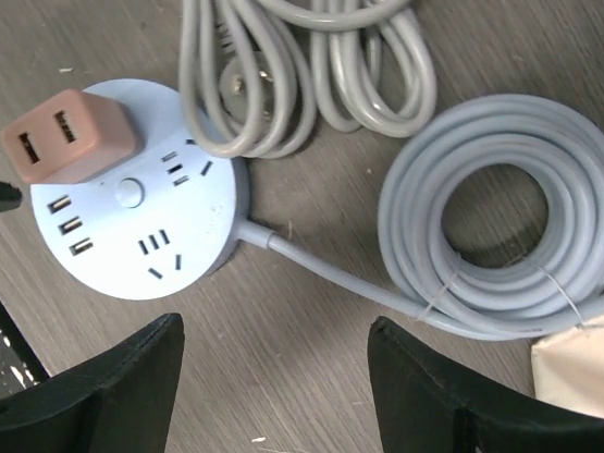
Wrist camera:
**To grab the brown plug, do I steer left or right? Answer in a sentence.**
For alignment with the brown plug, the direction of travel is left.

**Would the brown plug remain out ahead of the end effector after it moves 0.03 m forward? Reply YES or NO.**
YES

